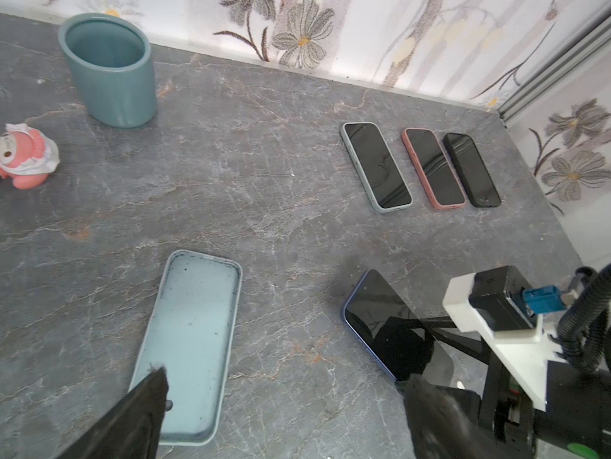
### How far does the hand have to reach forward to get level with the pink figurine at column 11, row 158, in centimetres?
16.7 centimetres

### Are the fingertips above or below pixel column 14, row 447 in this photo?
Above

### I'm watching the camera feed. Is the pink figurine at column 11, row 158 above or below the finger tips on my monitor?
Above

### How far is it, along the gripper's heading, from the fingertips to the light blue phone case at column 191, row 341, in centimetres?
11.7 centimetres

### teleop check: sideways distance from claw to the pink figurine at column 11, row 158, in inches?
Left 9.0 inches

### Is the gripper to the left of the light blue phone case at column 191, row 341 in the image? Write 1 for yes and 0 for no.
0

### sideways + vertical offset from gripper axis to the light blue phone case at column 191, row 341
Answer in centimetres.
Left 8.5 centimetres, down 10.5 centimetres

